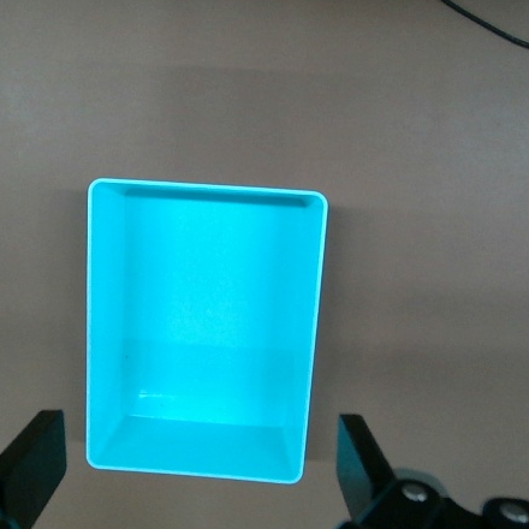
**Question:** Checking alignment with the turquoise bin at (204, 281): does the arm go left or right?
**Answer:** The turquoise bin at (204, 281) is positioned to the gripper's left.

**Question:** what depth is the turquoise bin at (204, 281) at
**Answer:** Seen from the camera, the turquoise bin at (204, 281) lies at a depth of 57.4 cm.

